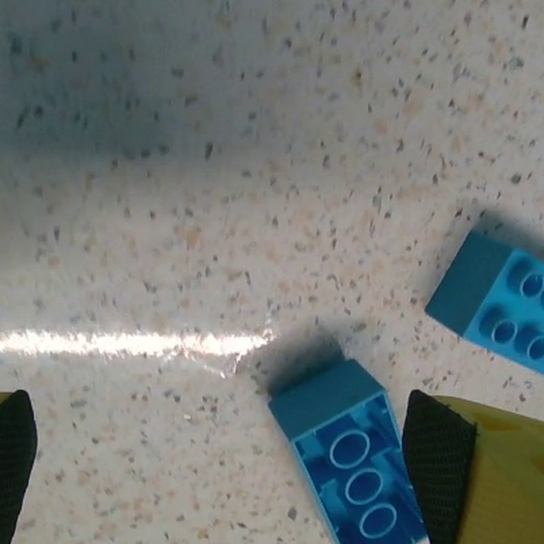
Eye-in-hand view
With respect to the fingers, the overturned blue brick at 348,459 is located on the right.
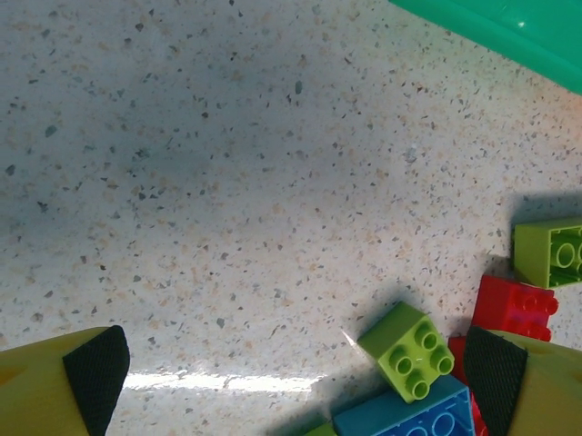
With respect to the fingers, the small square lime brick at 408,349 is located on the right.
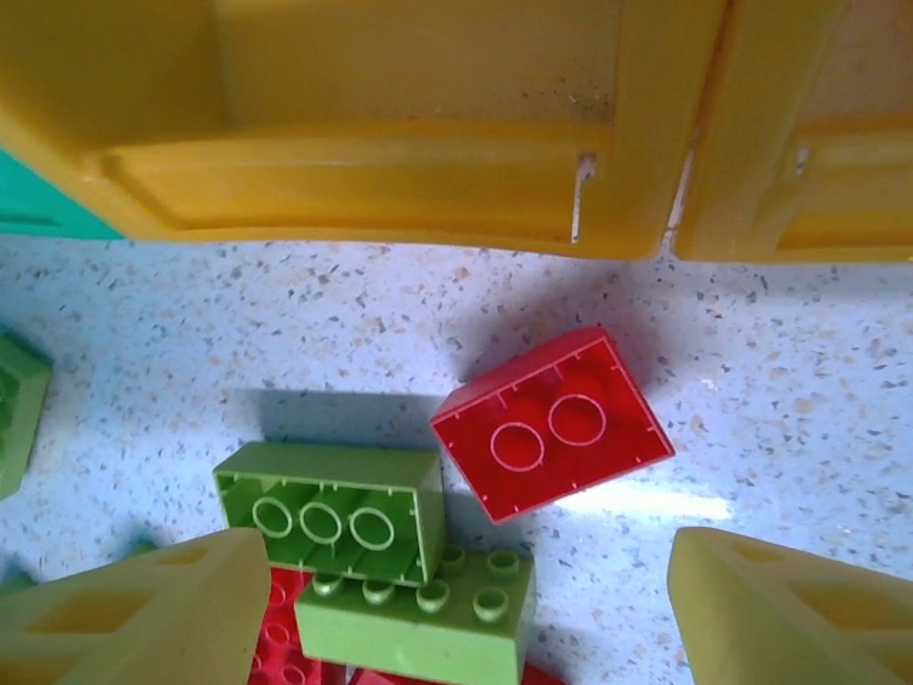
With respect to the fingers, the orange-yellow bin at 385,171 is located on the left.
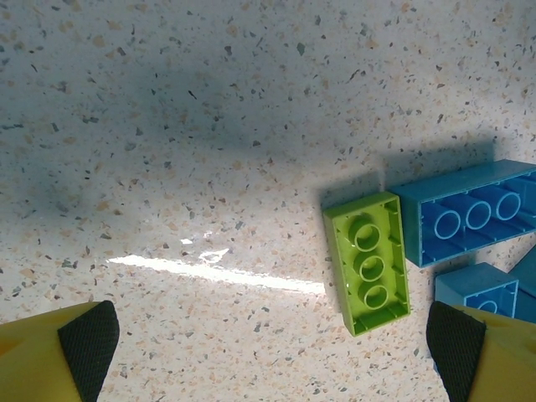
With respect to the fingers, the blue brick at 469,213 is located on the right.
